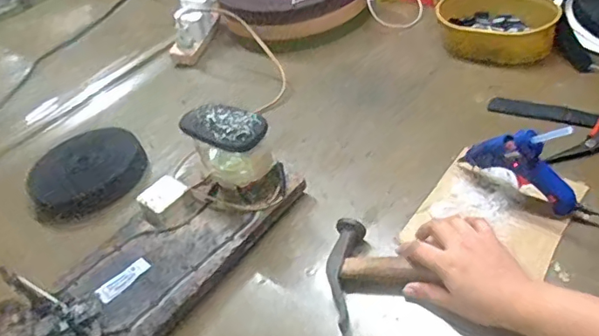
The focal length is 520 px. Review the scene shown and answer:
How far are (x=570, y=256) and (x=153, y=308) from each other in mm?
430

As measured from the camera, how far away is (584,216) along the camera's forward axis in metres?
0.517

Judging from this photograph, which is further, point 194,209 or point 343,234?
point 194,209

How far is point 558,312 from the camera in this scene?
41.0 cm

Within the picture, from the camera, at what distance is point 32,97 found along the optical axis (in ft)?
3.330

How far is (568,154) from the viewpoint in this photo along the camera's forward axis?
590 mm

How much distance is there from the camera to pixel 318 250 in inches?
23.13

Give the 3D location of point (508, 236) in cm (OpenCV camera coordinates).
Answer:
(23.0, 7.5, 53.4)

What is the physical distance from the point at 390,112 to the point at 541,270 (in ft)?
1.086

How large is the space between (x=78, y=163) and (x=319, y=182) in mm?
319

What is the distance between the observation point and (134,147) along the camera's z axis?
756mm

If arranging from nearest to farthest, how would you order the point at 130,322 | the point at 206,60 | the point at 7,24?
the point at 130,322, the point at 206,60, the point at 7,24

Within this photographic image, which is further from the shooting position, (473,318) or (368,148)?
(368,148)

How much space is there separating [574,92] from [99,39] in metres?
0.878

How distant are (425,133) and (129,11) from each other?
0.700 meters

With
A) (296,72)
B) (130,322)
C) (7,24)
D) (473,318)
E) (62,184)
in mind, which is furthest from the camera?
(7,24)

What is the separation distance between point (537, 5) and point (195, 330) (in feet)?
2.158

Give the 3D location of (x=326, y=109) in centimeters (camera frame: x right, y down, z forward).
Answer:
(4.4, -8.5, 76.6)

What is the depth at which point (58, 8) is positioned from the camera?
48.31 inches

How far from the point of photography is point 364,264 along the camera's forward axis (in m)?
0.530

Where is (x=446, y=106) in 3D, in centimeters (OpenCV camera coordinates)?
(21.8, -9.0, 73.0)

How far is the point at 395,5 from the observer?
3.136 ft
